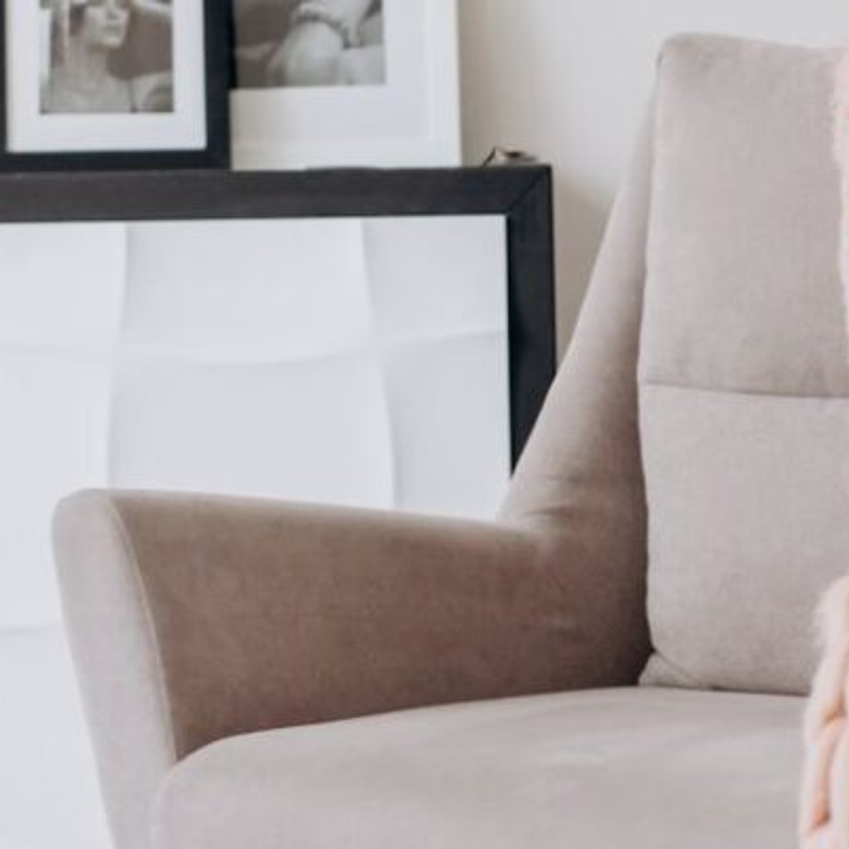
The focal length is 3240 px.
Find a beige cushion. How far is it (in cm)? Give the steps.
Location: (742, 369)
Opposite edges: (742, 687), (748, 45)
Span in pixels = √((748 − 742)² + (687 − 45)²) = 642 px
Actual span ≈ 60.0 cm
Depth = focal length × actual span / span in pixels = 3240 × 60.0 / 642 = 302.8 cm
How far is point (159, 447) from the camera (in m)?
3.481
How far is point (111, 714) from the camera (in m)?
2.678
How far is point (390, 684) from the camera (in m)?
2.828
